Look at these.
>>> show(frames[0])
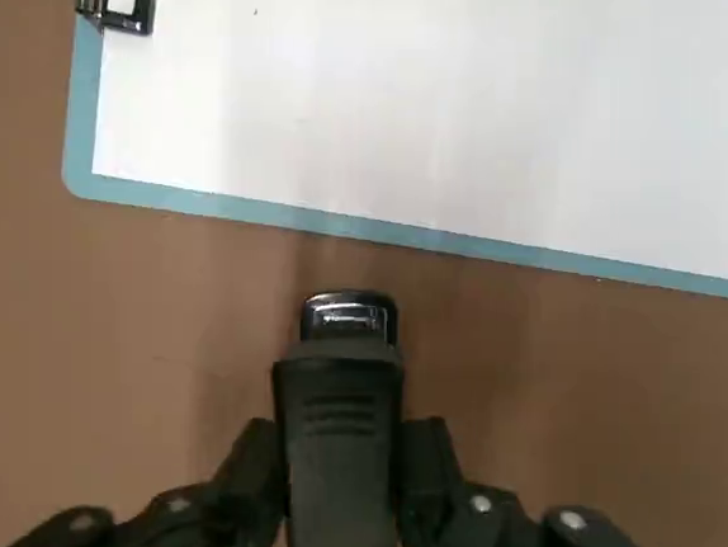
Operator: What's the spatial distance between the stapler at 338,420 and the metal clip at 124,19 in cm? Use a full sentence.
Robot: As the crow flies, the stapler at 338,420 to the metal clip at 124,19 is 16.6 centimetres.
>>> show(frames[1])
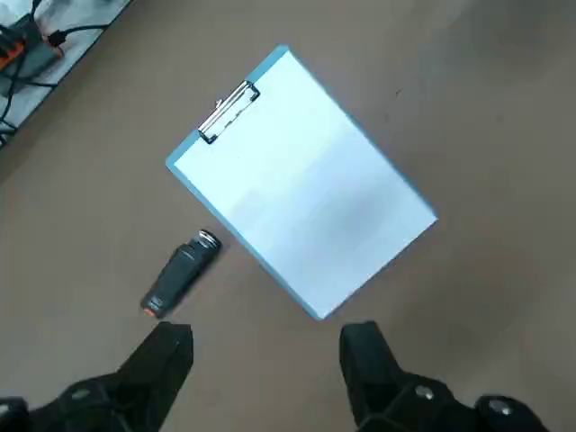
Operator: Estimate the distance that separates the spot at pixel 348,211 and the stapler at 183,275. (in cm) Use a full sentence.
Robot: The stapler at 183,275 lies at a distance from the spot at pixel 348,211 of about 22.7 centimetres.
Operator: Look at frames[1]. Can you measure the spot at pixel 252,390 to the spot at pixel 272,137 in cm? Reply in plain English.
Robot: Straight-line distance, the spot at pixel 252,390 to the spot at pixel 272,137: 36.7 centimetres.
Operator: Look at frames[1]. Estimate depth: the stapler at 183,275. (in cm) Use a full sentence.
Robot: The z-distance from the camera to the stapler at 183,275 is 41.7 centimetres.
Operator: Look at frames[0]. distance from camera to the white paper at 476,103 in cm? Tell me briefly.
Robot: The depth of the white paper at 476,103 is 19.6 centimetres.
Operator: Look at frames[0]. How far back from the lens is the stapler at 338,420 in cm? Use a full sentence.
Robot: Judging by eye, the stapler at 338,420 is 11.5 centimetres from the camera.
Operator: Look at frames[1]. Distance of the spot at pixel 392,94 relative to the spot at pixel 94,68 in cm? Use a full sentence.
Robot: Measured point to point, the spot at pixel 94,68 and the spot at pixel 392,94 are 39.2 centimetres apart.
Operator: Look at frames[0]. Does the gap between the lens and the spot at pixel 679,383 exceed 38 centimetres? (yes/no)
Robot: no
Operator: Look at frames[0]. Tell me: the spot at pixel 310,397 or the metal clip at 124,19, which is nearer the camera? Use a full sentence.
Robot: Measured from the camera, the closer of the spot at pixel 310,397 and the metal clip at 124,19 is the spot at pixel 310,397.
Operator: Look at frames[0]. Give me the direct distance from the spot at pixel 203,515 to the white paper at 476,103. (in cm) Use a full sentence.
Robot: The direct distance between the spot at pixel 203,515 and the white paper at 476,103 works out to 17.1 centimetres.
